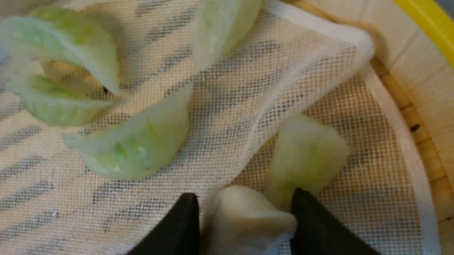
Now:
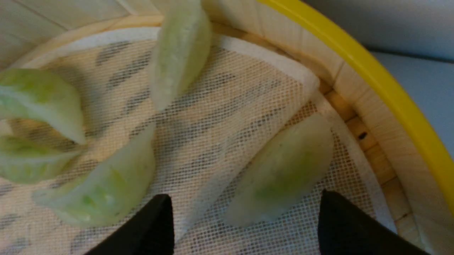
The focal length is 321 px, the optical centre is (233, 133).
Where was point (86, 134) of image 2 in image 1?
[120, 86]
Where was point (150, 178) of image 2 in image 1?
[182, 139]
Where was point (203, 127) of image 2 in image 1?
[243, 96]
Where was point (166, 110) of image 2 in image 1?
[205, 73]
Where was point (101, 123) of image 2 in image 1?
[137, 77]
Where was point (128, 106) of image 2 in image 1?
[166, 63]
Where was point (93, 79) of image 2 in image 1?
[133, 30]
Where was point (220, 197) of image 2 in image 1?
[250, 168]
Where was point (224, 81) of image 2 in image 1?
[271, 50]
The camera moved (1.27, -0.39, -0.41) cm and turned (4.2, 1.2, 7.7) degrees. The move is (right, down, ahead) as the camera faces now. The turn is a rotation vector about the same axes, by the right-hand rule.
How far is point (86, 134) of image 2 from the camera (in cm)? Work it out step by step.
Match in image 1: (120, 86)
Lens distortion: small
Without the rotation = (120, 86) rotated by (-4.2, -1.2, -7.7) degrees = (109, 125)
Shift in x = 109 - 86 = 23 px
Pixels from centre = 109 - 233 = -124 px
Depth = (focal length * move right - pixels from centre * move ahead) / shift = (321 * 1.27 - (-124) * (-0.41)) / 23 = (407.67 - 50.84) / 23 = 356.83 / 23 = 15.5 cm
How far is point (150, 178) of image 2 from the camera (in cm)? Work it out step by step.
Match in image 1: (182, 139)
Lens distortion: small
Without the rotation = (182, 139) rotated by (-4.2, -1.2, -7.7) degrees = (178, 170)
Shift in x = 178 - 150 = 28 px
Pixels from centre = 178 - 233 = -55 px
Depth = (focal length * move right - pixels from centre * move ahead) / shift = (321 * 1.27 - (-55) * (-0.41)) / 28 = (407.67 - 22.55) / 28 = 385.12 / 28 = 13.8 cm
